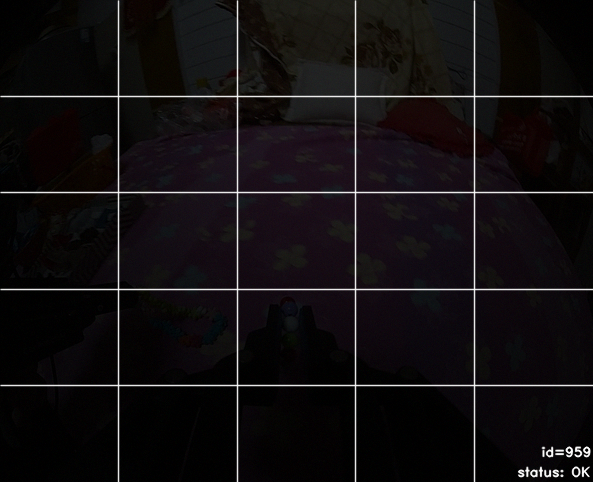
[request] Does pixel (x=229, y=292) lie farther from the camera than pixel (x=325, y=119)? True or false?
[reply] false
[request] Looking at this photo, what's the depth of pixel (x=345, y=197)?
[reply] 32.5 centimeters
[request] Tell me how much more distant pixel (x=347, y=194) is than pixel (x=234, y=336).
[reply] 14.3 centimeters
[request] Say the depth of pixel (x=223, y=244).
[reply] 27.5 centimeters
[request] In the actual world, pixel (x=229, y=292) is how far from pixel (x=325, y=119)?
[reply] 81.9 centimeters
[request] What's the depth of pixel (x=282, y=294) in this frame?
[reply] 21.7 centimeters
